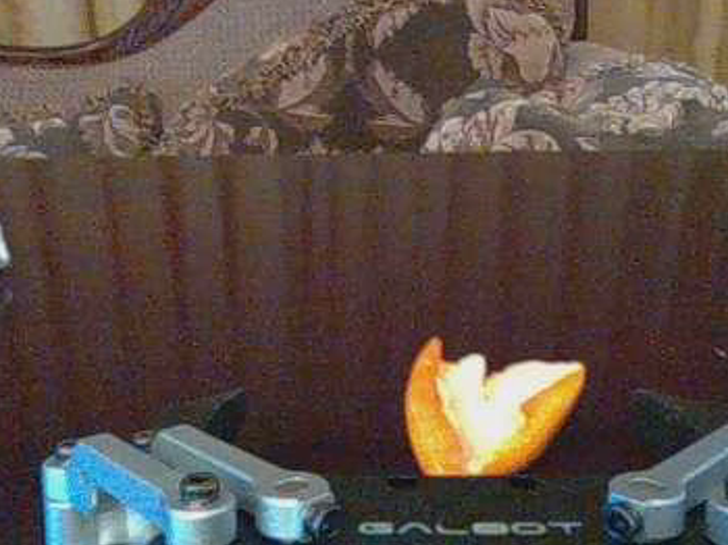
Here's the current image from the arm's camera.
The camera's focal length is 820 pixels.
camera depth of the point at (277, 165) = 48.1 cm
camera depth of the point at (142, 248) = 36.7 cm
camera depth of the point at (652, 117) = 104.5 cm
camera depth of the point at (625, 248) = 36.7 cm
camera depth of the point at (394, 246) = 37.0 cm
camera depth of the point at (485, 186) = 44.4 cm
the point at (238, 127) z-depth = 137.1 cm
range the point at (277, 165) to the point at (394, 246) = 13.8 cm
